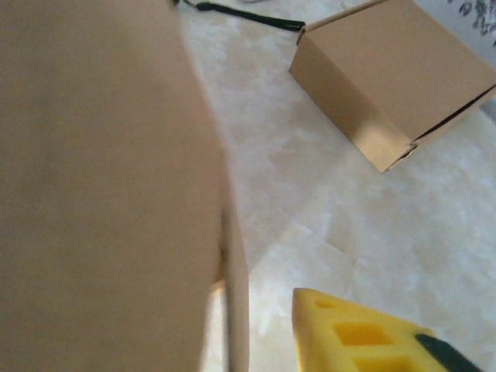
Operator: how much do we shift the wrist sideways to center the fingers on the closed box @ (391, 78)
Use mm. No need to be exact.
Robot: 132 millimetres right.
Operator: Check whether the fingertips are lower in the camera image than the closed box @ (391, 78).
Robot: Yes.
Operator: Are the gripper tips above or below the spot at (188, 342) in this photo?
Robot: Above.
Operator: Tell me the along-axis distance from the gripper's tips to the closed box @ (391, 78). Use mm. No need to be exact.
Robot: 225 millimetres.
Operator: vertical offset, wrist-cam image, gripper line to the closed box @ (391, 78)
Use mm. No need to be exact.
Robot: 43 millimetres up.
